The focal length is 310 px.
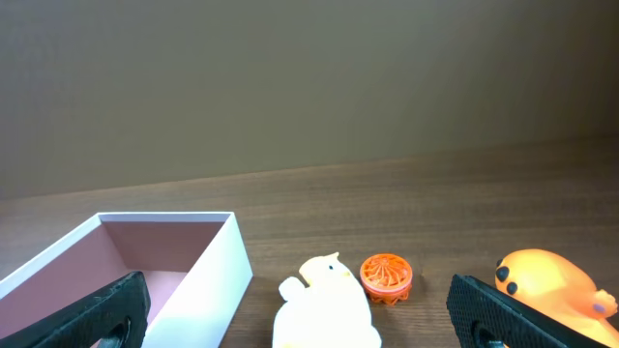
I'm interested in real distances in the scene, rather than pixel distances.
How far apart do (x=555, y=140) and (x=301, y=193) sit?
1.618ft

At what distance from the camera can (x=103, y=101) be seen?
0.617 meters

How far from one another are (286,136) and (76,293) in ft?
1.335

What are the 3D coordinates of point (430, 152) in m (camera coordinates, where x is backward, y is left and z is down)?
(-0.618, -0.245, -0.041)

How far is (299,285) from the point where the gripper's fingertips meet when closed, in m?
0.186

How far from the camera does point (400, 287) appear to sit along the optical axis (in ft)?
0.997

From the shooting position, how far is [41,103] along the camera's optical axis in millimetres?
628

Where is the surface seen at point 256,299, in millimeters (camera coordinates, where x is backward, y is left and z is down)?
(-346, 55, 140)

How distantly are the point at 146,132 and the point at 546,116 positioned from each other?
30.49 inches

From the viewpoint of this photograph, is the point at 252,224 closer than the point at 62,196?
Yes

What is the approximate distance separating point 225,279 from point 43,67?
590mm

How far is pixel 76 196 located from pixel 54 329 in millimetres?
783

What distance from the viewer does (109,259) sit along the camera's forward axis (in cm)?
38.4

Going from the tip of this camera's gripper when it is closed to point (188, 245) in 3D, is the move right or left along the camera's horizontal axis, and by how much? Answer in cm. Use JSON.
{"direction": "left", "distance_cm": 13.2}

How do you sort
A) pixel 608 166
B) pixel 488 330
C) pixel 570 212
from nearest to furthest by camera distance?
pixel 488 330 → pixel 570 212 → pixel 608 166

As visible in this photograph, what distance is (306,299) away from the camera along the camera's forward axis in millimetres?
255

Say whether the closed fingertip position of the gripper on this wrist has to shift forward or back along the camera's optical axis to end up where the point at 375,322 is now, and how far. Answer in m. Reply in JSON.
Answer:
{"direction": "forward", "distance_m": 0.203}

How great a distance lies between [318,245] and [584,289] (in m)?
0.267

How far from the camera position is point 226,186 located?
0.626 meters

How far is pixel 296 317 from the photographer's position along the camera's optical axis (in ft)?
0.794

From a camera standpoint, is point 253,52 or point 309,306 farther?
point 253,52

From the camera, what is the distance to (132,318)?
3.33 inches

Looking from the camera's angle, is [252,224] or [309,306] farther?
[252,224]

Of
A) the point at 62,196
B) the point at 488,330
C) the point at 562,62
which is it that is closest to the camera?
the point at 488,330

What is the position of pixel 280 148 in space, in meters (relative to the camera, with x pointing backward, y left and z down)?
(-0.635, 0.052, -0.049)

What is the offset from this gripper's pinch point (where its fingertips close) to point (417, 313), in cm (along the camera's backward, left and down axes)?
(-20.4, -10.6, 10.0)

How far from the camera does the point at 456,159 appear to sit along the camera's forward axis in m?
0.584
